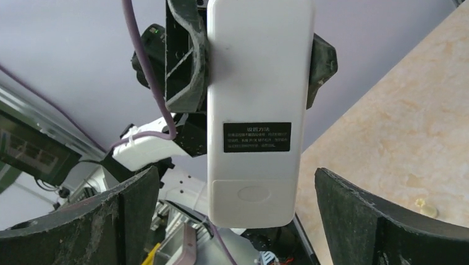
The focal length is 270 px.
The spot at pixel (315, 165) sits 72.5 cm from the camera.
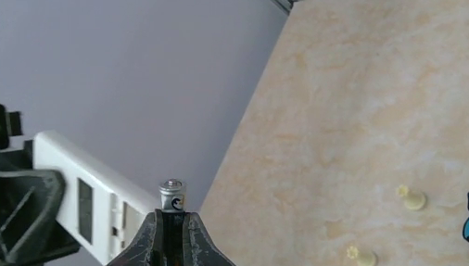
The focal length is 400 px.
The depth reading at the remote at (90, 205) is 21.0 cm.
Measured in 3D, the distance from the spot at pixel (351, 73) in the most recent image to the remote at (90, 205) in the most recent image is 57.6 cm.
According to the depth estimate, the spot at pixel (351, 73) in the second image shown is 70.1 cm from the camera.
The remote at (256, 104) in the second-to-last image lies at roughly 14.3 cm from the camera.
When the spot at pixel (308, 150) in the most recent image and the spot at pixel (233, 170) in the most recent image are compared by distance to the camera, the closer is the spot at pixel (308, 150) in the most recent image.
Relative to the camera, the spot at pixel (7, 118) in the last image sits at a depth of 33.2 cm.
